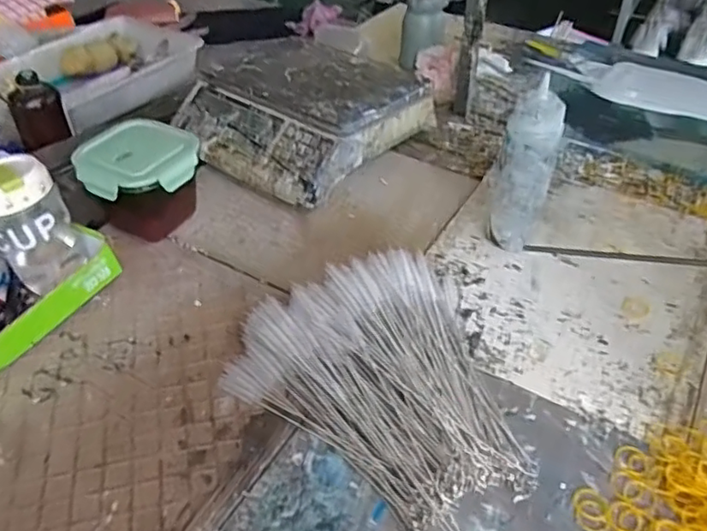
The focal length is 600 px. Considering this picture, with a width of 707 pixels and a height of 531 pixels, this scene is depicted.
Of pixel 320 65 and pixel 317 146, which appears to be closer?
pixel 317 146

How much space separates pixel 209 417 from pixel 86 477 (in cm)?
11.9

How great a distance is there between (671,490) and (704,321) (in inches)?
9.42

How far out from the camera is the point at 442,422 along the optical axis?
0.542m

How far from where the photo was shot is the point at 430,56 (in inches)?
44.36

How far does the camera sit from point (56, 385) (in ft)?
2.044

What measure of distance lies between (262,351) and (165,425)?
119mm

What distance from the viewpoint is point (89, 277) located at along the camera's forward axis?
2.241 feet

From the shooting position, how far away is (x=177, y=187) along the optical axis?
2.385ft

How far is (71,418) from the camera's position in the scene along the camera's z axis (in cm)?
59.4

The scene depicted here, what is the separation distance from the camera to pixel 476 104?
1.056 meters

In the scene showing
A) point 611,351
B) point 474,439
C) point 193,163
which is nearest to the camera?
point 474,439

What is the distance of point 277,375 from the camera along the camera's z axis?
2.032 feet

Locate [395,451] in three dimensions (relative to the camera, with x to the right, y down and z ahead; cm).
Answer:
(3.6, 16.2, 52.5)

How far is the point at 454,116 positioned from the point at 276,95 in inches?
13.85

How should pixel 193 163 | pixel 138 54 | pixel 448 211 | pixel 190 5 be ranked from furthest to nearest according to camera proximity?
pixel 190 5, pixel 138 54, pixel 448 211, pixel 193 163

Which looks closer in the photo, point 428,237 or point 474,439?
point 474,439

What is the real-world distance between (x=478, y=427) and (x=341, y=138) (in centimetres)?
42.5

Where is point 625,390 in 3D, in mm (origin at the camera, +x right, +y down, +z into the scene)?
(281, 129, 623)

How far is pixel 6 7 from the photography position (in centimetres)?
130.6

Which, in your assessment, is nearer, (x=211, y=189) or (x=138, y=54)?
(x=211, y=189)

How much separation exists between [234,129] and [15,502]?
549 millimetres

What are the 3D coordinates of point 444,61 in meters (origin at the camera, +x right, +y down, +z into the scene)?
(0.171, -0.382, 1.126)
